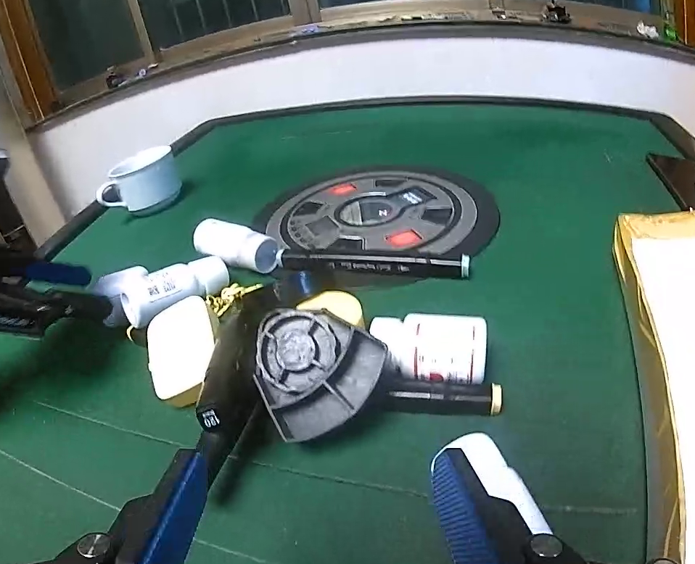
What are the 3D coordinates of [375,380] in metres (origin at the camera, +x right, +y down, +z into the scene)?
(0.013, 0.044, 0.198)

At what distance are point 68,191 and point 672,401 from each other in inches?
85.09

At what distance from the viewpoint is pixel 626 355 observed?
0.748 ft

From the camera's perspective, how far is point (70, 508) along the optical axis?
0.19 m

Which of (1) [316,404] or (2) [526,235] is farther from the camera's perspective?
(2) [526,235]

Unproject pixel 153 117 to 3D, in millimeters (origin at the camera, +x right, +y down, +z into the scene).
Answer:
(-707, -640, 1486)

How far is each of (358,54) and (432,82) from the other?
0.797ft

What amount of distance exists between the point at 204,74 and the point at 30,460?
145.9cm

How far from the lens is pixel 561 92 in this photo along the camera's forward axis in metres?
1.19

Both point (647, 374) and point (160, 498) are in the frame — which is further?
point (647, 374)

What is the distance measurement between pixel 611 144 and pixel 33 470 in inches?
27.36

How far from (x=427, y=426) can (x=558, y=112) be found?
61.4cm

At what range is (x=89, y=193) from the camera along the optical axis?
171.4 centimetres

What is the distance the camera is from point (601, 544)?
145 mm

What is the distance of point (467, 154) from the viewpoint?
19.60 inches

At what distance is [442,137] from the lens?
0.56m

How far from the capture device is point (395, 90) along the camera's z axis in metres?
1.31

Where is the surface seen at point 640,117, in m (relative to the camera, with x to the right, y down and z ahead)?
(0.493, -0.294, 0.599)

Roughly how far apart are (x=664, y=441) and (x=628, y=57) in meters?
1.41

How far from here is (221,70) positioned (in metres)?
1.36

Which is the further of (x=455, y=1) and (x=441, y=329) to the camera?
(x=455, y=1)

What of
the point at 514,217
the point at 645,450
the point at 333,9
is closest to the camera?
the point at 645,450

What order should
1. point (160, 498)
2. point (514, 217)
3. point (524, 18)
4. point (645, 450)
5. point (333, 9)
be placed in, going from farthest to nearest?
point (333, 9) → point (524, 18) → point (514, 217) → point (645, 450) → point (160, 498)
